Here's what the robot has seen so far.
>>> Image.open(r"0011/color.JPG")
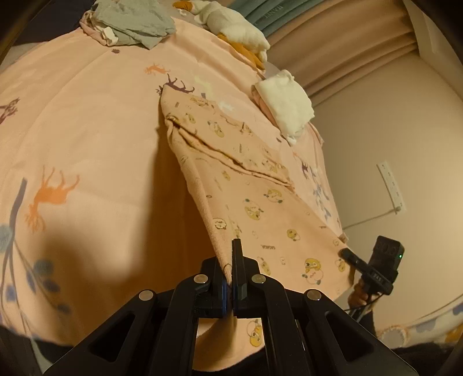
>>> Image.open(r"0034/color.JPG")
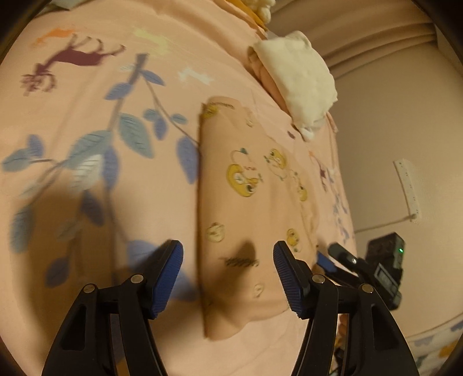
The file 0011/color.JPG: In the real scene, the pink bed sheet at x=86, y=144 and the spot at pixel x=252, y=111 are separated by 533 millimeters, point to point.
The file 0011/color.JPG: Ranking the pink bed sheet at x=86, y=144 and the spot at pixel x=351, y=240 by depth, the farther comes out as the spot at pixel x=351, y=240.
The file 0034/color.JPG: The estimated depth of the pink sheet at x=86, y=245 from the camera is 73 millimeters.
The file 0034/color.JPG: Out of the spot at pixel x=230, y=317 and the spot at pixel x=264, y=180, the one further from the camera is the spot at pixel x=264, y=180.
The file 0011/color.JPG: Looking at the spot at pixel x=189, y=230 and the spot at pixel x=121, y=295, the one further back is the spot at pixel x=189, y=230.
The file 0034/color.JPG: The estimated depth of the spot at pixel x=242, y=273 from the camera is 124 millimeters.
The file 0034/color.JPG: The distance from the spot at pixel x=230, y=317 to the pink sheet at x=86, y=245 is 104 millimeters.
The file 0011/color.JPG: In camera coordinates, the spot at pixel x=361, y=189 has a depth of 1065 millimeters.
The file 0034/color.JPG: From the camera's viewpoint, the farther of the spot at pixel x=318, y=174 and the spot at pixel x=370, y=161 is the spot at pixel x=370, y=161.
